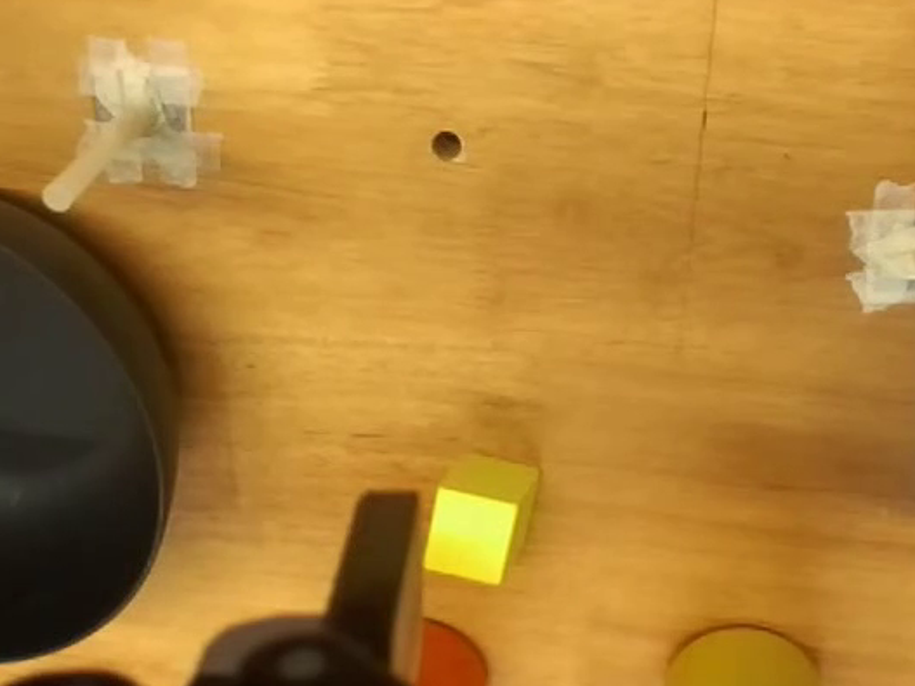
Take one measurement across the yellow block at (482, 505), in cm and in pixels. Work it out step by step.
Physical size: about 4.2 cm
Edges: (466, 577), (494, 458)
Size in the image = sqrt((494 - 466)^2 + (577 - 458)^2) = 122 px
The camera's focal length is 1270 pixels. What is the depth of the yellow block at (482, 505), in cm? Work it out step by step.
Depth = focal length * physical size / size in the image = 1270 * 4.2 / 122 = 43.7 cm
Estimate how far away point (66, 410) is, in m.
0.465
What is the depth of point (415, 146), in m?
0.408
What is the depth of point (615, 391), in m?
0.438
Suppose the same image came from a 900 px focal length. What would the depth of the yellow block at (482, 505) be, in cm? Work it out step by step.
Depth = focal length * physical size / size in the image = 900 * 4.2 / 122 = 31.0 cm
